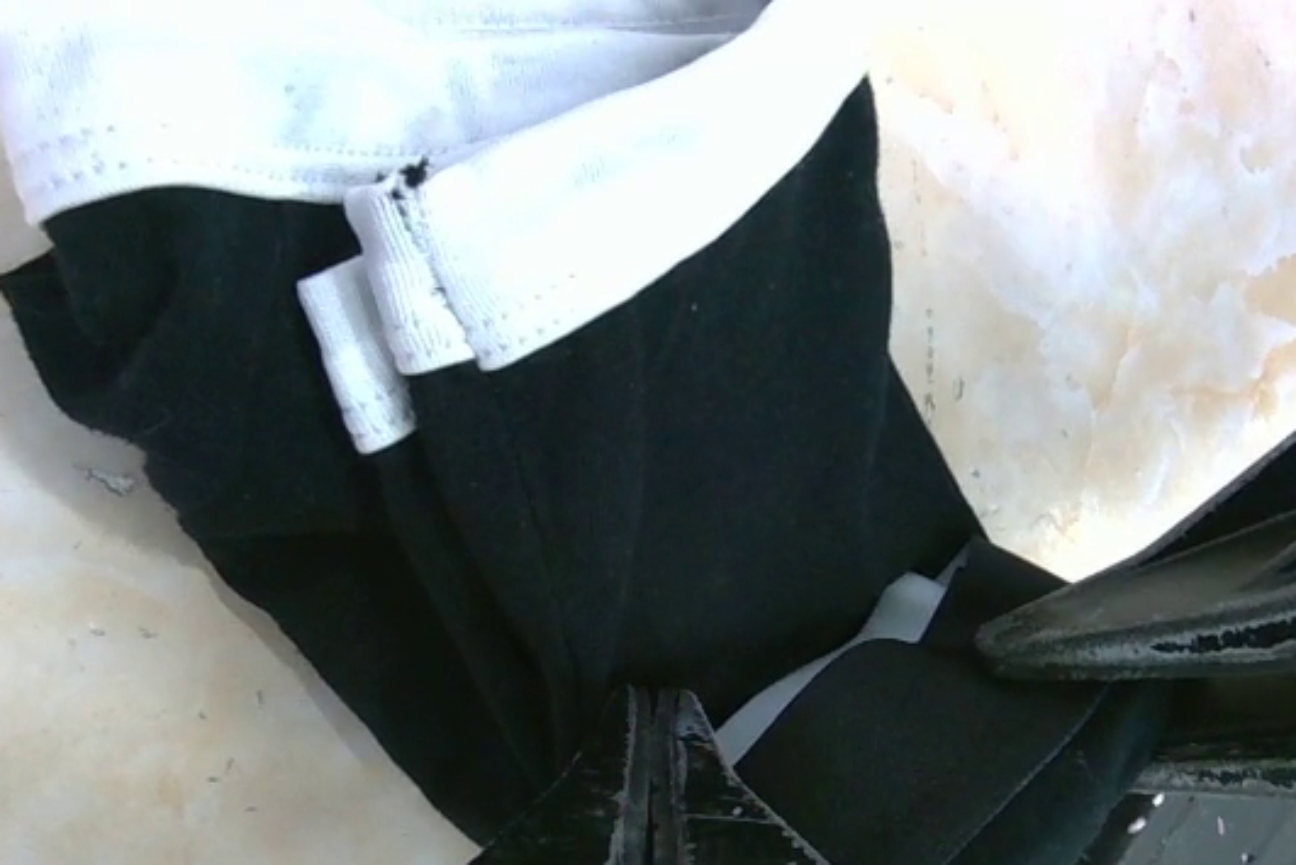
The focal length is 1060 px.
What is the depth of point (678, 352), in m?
0.131
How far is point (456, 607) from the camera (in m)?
0.124
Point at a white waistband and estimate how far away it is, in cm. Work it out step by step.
Location: (595, 120)
Endpoints: (18, 186), (771, 186)
Size in pixels = 771 - 18 = 753 px
Real size ≈ 7.4 cm
Distance = focal length * real size / size in pixels = 1060 * 7.4 / 753 = 10.4 cm
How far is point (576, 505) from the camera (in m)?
0.121
